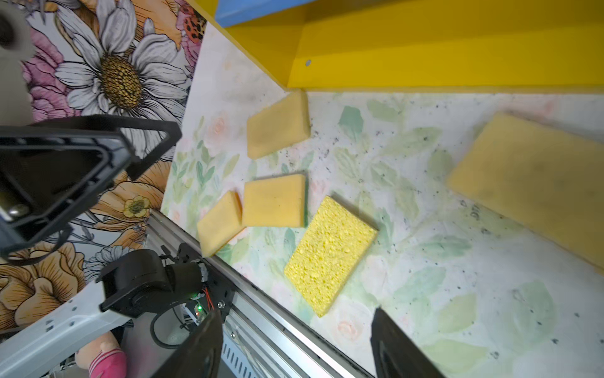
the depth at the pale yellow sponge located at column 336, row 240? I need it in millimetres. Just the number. 257
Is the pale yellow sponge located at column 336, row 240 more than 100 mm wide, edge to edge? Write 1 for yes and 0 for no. 0
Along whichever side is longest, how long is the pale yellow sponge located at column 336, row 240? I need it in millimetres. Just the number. 117
